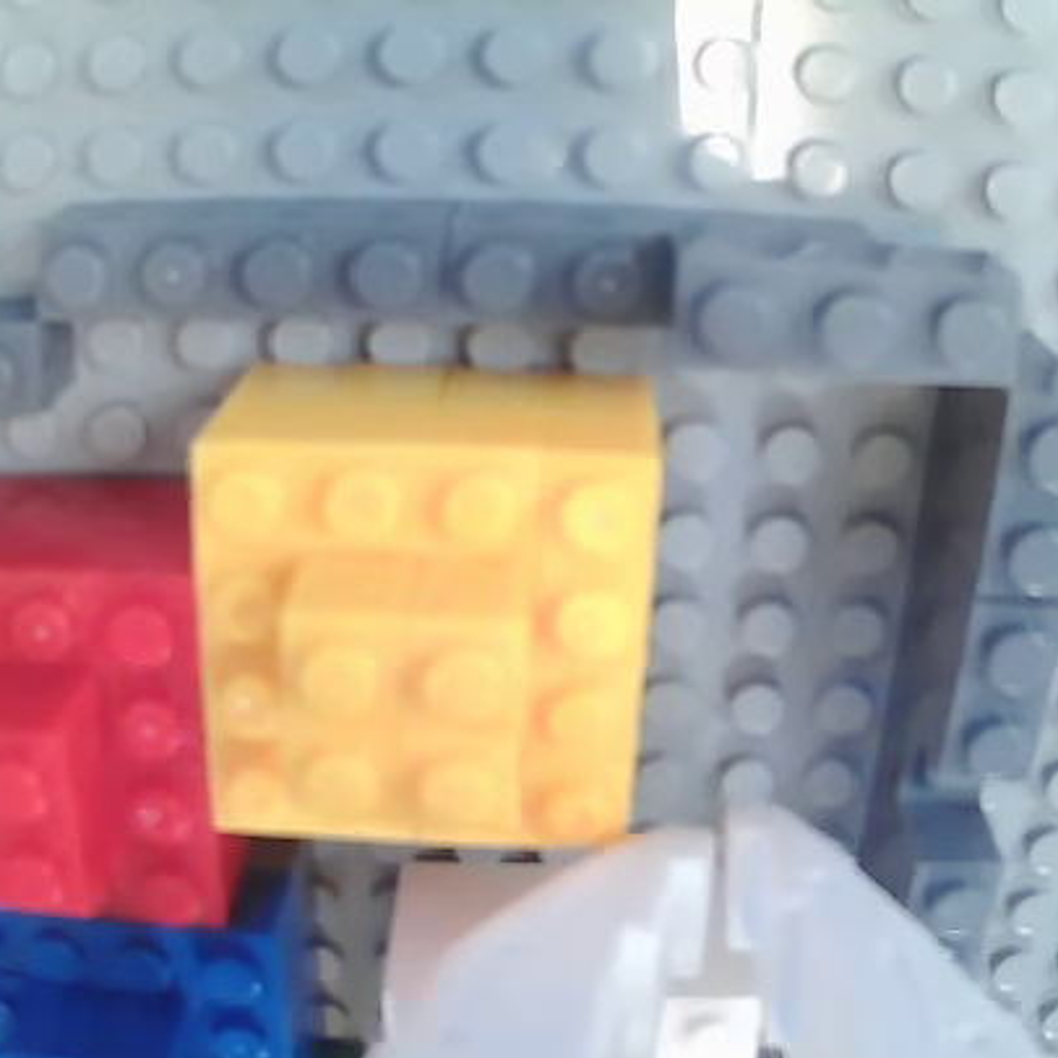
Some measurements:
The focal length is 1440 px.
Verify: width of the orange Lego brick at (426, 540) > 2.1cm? yes
